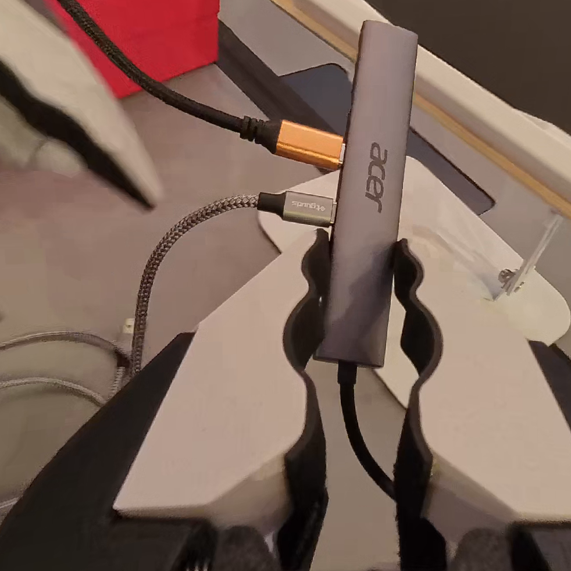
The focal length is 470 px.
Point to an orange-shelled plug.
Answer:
(309, 145)

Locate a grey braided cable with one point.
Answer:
[153, 266]

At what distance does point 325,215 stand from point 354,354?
0.04 metres

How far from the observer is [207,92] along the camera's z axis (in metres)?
0.48

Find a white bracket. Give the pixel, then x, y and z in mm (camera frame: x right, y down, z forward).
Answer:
[499, 120], at (88, -67, 179)

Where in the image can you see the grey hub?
(368, 193)

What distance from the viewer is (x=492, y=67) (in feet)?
0.65

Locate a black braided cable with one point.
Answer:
(76, 17)

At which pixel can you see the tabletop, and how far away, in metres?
(46,247), 0.364 metres

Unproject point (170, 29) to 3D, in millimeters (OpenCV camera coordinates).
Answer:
(-97, -229, 447)

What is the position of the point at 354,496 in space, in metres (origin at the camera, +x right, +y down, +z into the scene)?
(0.042, 0.121, 0.263)

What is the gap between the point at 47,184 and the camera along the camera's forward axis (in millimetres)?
401

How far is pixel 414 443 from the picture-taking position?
0.07 metres

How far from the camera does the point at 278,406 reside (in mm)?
79

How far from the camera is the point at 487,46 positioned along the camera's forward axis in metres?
0.20

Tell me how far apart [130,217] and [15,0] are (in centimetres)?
23.0

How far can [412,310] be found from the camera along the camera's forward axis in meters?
0.10

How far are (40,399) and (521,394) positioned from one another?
0.950 feet

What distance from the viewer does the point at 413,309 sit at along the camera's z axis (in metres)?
0.10
